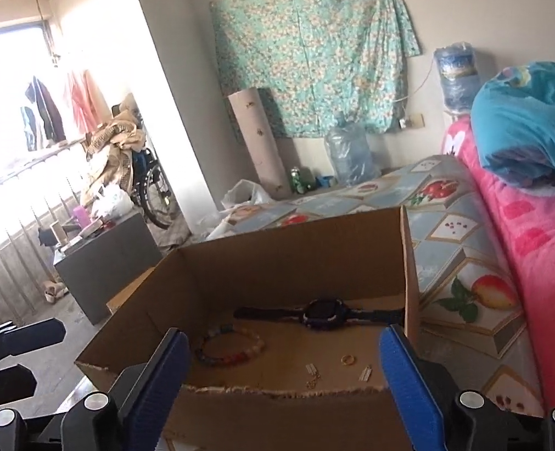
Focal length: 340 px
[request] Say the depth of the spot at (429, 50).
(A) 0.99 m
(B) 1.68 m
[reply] B
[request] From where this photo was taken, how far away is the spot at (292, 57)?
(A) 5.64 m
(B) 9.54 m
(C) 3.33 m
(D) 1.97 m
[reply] D
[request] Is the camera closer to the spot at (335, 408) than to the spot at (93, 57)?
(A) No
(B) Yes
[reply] B
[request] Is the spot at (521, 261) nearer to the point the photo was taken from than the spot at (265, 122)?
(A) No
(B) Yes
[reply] B
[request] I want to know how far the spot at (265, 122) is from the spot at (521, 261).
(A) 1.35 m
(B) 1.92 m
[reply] B
